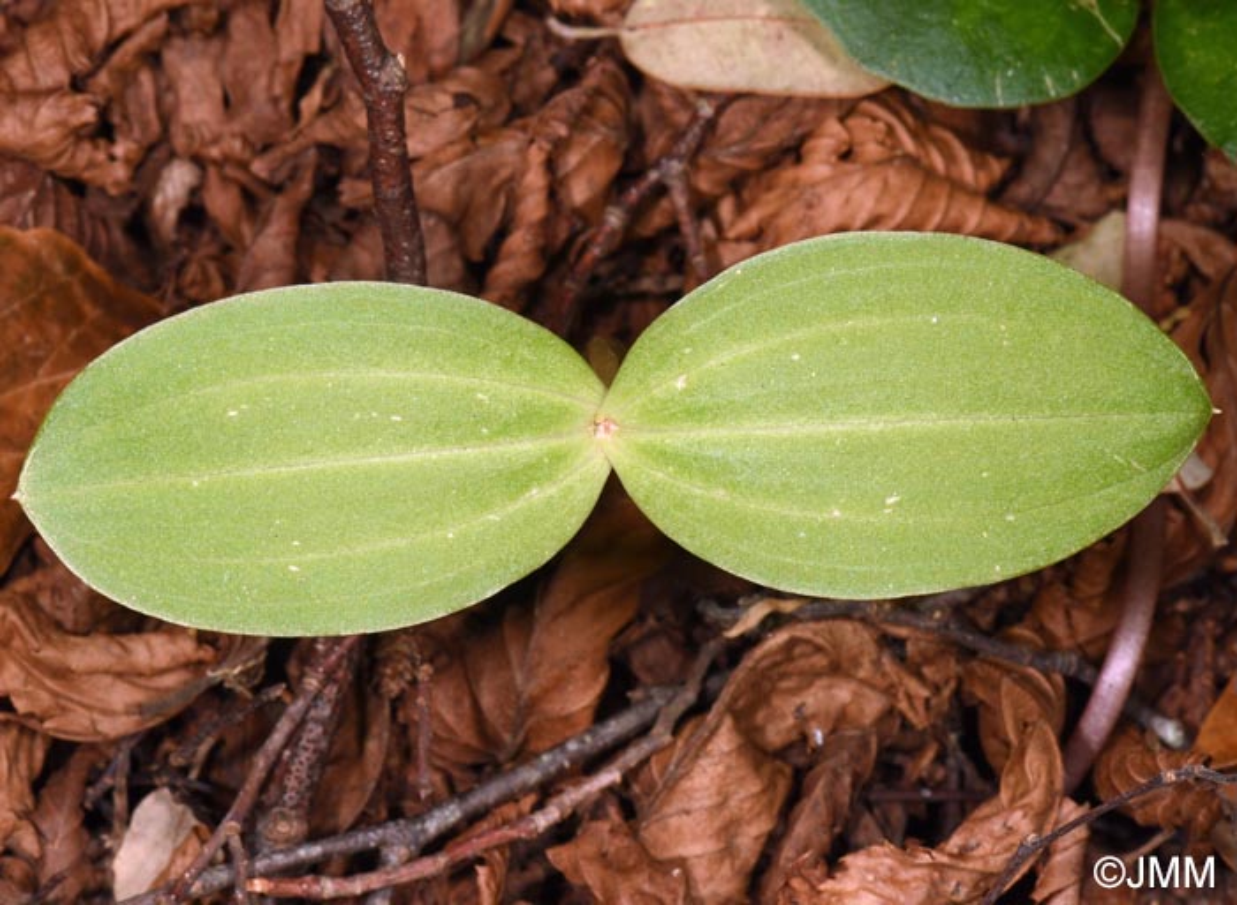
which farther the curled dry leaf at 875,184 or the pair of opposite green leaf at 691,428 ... The curled dry leaf.
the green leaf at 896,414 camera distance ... 22 cm.
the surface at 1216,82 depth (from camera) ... 25 cm.
